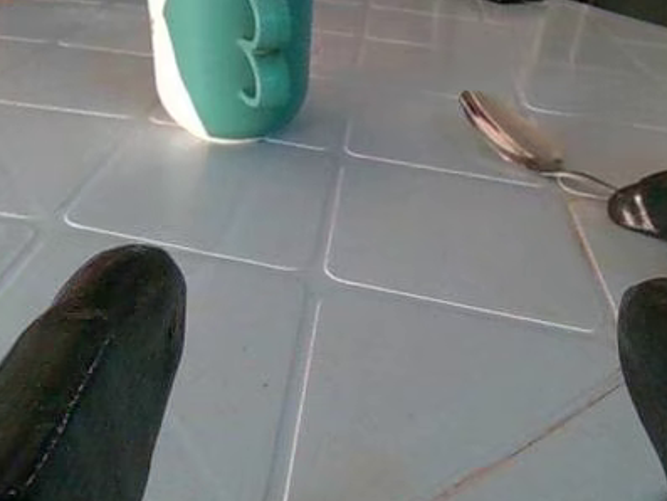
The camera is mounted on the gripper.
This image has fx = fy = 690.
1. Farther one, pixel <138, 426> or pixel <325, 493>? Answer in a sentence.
Between pixel <138, 426> and pixel <325, 493>, the greater distance from the camera belongs to pixel <325, 493>.
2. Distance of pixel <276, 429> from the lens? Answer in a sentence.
The estimated depth of pixel <276, 429> from the camera is 18.8 centimetres.
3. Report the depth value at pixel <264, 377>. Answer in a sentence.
Along the camera's viewing axis, pixel <264, 377> is 20.5 centimetres out.
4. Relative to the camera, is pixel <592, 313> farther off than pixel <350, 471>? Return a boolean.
true
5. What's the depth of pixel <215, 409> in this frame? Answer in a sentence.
Seen from the camera, pixel <215, 409> lies at a depth of 19.4 centimetres.
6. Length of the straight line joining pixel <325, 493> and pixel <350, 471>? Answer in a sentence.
The 3D distance between pixel <325, 493> and pixel <350, 471> comes to 1.0 centimetres.
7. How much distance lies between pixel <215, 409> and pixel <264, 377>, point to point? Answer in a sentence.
Between pixel <215, 409> and pixel <264, 377>, the distance is 1.8 centimetres.
